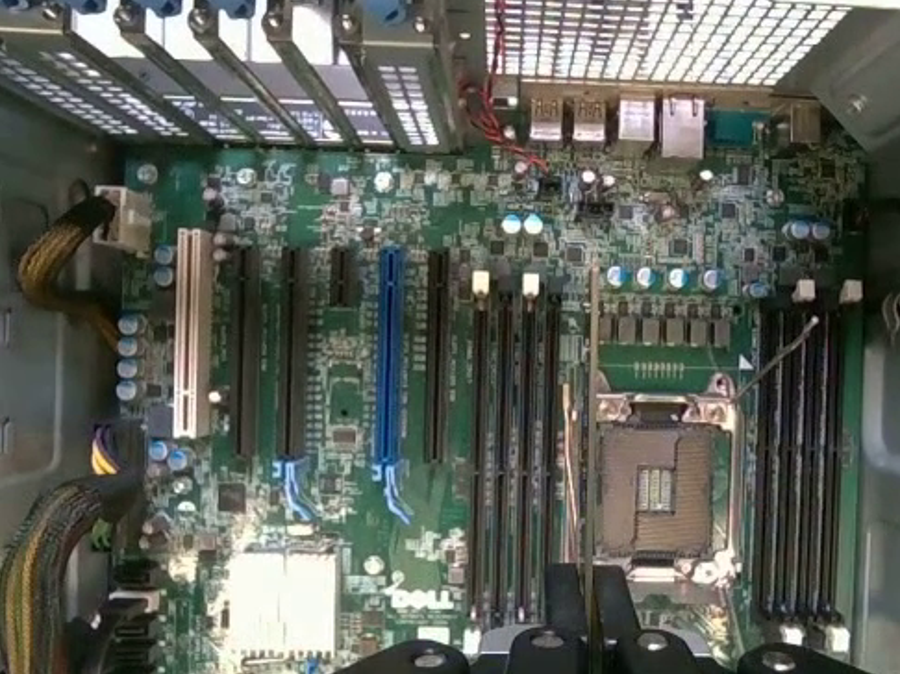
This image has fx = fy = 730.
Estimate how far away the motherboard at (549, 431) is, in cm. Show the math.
Physical size: about 30.3 cm
Endpoints: (149, 449), (856, 418)
Apparent size = sqrt((856 - 149)^2 + (449 - 418)^2) = 708 px
Distance from the camera = focal length * physical size / apparent size = 730 * 30.3 / 708 = 31.2 cm
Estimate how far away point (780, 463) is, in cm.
32.0
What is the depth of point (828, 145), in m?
0.32
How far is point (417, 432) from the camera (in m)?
0.32
